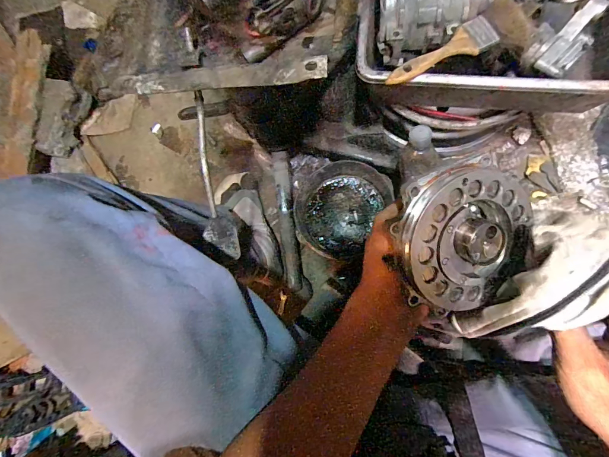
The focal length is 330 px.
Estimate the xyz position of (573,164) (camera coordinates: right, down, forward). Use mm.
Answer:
(528, -125, 652)

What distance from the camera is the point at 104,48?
2.770 feet

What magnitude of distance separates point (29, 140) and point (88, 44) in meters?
0.291

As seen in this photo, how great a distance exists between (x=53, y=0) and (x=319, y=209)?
972 millimetres

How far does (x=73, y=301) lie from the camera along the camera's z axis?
25.9cm

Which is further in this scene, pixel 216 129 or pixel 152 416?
pixel 216 129

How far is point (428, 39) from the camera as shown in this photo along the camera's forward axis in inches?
19.69

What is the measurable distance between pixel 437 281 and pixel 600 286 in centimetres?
9.6

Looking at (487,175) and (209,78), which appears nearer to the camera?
(487,175)

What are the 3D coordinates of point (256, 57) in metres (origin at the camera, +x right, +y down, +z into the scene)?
(-0.047, -0.168, 0.325)

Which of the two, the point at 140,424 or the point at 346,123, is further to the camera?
the point at 346,123

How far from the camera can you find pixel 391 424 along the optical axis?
350 mm

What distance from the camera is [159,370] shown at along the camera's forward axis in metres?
0.282

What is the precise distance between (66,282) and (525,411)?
1.521 feet

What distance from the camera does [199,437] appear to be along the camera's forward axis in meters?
0.294

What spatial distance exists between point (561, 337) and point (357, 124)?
1.929ft

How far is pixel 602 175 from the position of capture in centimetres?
63.9

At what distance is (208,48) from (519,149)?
0.622 m

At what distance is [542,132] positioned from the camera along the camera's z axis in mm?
671

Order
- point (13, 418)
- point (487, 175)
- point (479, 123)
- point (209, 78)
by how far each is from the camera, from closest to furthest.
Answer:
1. point (487, 175)
2. point (209, 78)
3. point (479, 123)
4. point (13, 418)

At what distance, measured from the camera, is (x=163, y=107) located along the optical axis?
0.850 metres

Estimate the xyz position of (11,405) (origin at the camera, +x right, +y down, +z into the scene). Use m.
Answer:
(-0.580, 0.350, 0.657)

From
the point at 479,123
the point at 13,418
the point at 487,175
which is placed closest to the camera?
the point at 487,175
